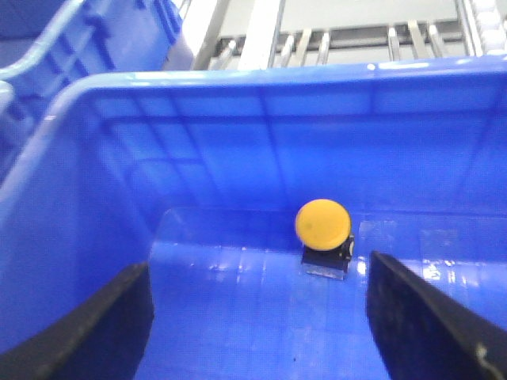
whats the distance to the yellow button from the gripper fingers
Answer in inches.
6
